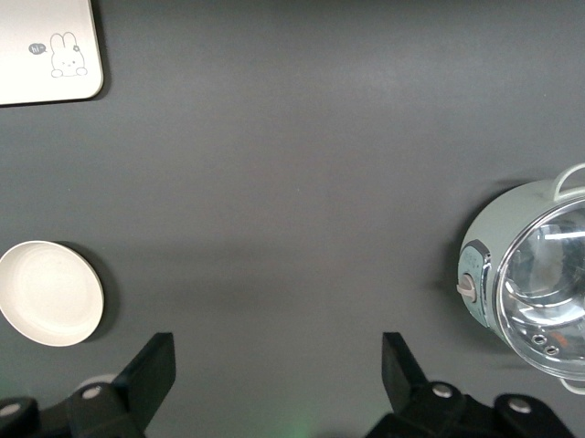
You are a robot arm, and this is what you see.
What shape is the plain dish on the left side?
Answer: Round
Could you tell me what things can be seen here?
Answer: There is a small white dish, a pale pot-like appliance with a clear lid, part of a white object with a bunny drawing, and black gripper parts on a grey surface.
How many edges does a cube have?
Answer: Twelve
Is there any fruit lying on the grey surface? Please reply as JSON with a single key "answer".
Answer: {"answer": "no"}
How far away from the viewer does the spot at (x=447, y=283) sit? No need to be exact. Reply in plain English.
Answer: The estimated depth of the spot at (x=447, y=283) from the camera is 576 millimeters.
